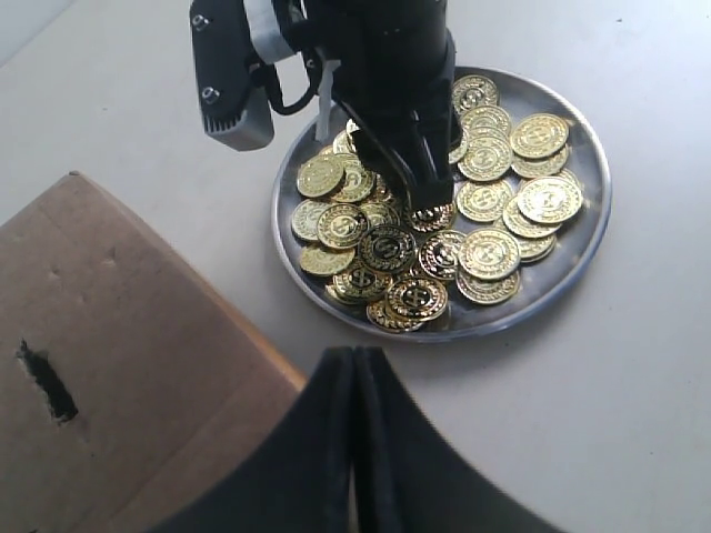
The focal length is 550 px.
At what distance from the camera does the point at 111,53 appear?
50.1cm
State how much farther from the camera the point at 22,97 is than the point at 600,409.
23.6cm
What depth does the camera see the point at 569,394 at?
26.8cm
